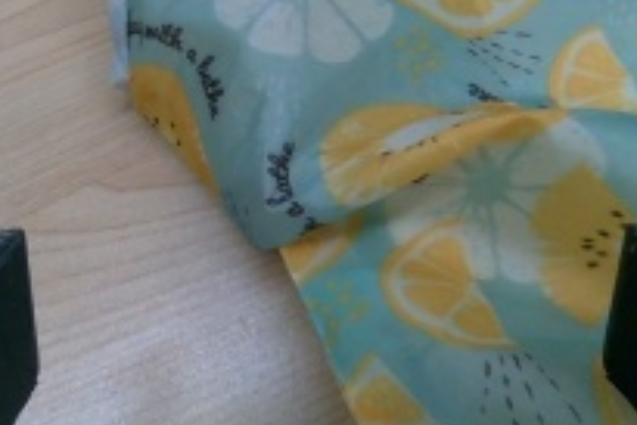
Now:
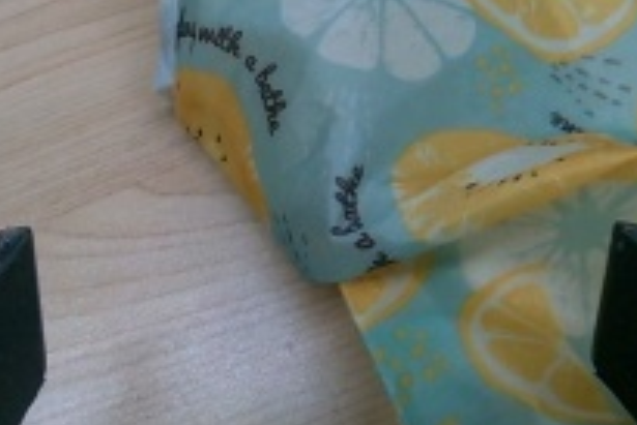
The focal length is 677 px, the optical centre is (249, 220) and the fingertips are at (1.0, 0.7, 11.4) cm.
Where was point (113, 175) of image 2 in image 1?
[74, 175]
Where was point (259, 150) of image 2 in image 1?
[204, 134]
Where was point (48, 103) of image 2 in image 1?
[10, 112]
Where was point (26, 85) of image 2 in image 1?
out of view
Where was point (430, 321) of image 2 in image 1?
[356, 273]
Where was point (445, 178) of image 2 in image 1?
[365, 148]
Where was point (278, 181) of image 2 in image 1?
[222, 161]
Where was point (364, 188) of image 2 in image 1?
[295, 162]
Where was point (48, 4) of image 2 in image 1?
[5, 20]
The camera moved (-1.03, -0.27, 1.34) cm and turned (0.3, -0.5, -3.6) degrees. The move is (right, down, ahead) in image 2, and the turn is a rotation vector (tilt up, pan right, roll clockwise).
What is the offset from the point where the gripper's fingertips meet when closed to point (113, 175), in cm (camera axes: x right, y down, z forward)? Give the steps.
Match in image 1: (74, 175)
Lens distortion: small
Corrected for the turn = (74, 175) rotated by (-0.3, 0.5, 3.6) degrees = (83, 168)
Parallax in x = 83 − 113 = -30 px
Pixels from centre = 83 − 249 = -166 px
Depth = (focal length × move right − pixels from centre × move ahead) / parallax = (677 × (-1.03) − (-166) × 1.34) / (-30) = (-697.31 − (-222.44)) / (-30) = -474.87 / (-30) = 15.8 cm
Right of the camera = (x − centre x) × depth / focal length = (113 − 249) × 15.8 / 677 = -3.2 cm
Down from the camera = (y − centre y) × depth / focal length = (175 − 220) × 15.8 / 677 = -1.1 cm
From the fingertips = (right, down, depth) − fingertips = (-3.2, -1.1, 15.8) − (1.0, 0.7, 11.4) = (-4.2, -1.8, 4.4) cm
Between the fingers? no
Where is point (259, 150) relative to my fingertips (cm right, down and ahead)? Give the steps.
Match in image 1: (204, 134)
Lens distortion: small
Corrected for the turn = (204, 134) rotated by (-0.3, 0.5, 3.6) degrees = (215, 135)
Parallax in x = 215 − 259 = -44 px
Pixels from centre = 215 − 249 = -34 px
Depth = (focal length × move right − pixels from centre × move ahead) / parallax = (677 × (-1.03) − (-34) × 1.34) / (-44) = (-697.31 − (-45.56)) / (-44) = -651.75 / (-44) = 14.8 cm
Right of the camera = (x − centre x) × depth / focal length = (259 − 249) × 14.8 / 677 = 0.2 cm
Down from the camera = (y − centre y) × depth / focal length = (150 − 220) × 14.8 / 677 = -1.5 cm
From the fingertips = (right, down, depth) − fingertips = (0.2, -1.5, 14.8) − (1.0, 0.7, 11.4) = (-0.8, -2.2, 3.4) cm
Between the fingers? no
